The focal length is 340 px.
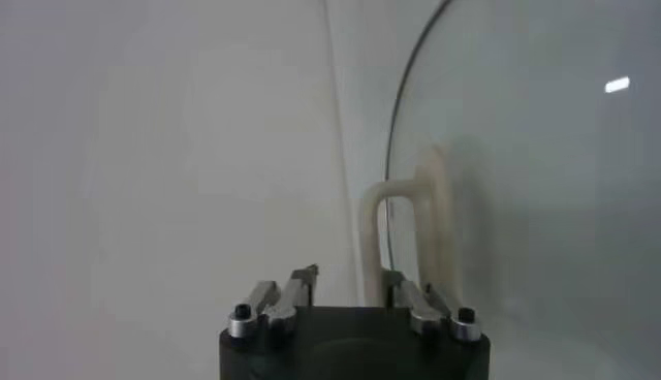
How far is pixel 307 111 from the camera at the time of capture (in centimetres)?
50.7

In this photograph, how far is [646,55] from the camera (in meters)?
0.109

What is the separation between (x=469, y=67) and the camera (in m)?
0.194

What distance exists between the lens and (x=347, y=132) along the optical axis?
46.9cm

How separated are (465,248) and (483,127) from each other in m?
0.090

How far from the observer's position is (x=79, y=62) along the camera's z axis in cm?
45.8

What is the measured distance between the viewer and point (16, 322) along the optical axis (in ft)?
1.446

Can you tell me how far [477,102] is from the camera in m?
0.191

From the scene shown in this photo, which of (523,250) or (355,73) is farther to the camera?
(355,73)

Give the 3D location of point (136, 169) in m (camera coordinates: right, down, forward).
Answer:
(-0.271, -0.030, 0.467)

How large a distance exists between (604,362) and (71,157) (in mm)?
573

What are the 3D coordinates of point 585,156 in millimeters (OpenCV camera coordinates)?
(100, -14, 133)

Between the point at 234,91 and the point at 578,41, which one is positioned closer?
the point at 578,41

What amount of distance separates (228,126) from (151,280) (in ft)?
0.786

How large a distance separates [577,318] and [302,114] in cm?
42.6

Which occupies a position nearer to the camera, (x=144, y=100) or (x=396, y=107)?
(x=396, y=107)

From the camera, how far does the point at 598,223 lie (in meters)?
0.130
